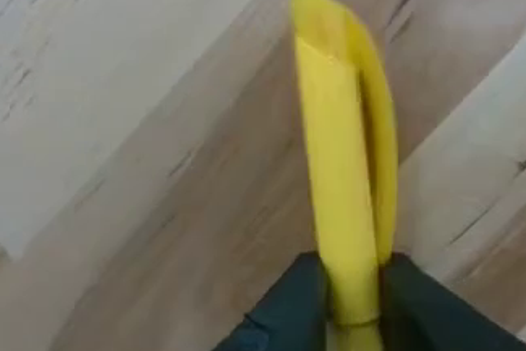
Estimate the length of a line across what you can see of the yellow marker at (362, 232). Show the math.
Real size ~ 1.5 cm
Endpoints: (316, 237), (394, 229)
Apparent size = sqrt((394 - 316)**2 + (237 - 229)**2) = 78 px
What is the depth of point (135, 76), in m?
0.094
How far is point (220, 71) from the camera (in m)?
0.095
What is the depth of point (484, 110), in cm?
9.7
